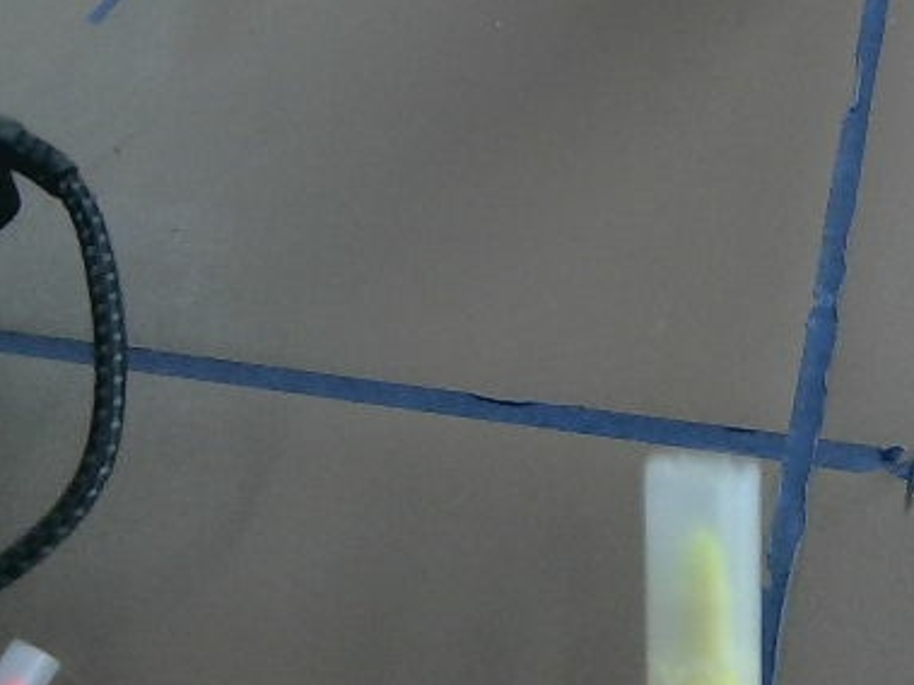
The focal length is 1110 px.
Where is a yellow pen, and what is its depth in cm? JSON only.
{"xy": [702, 498], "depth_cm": 17.4}
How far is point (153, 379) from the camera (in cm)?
40.7
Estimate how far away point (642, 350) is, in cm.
37.8
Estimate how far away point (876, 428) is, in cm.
34.2
